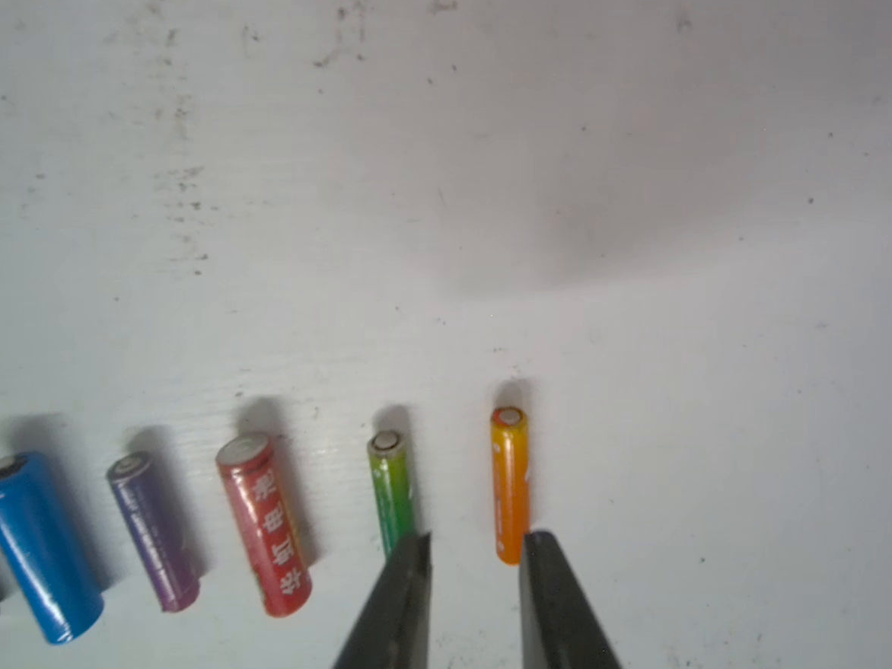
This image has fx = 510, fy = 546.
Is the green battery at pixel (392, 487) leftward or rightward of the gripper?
left
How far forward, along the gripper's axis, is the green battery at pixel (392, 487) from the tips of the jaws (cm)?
3
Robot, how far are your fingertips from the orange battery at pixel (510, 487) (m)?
0.05
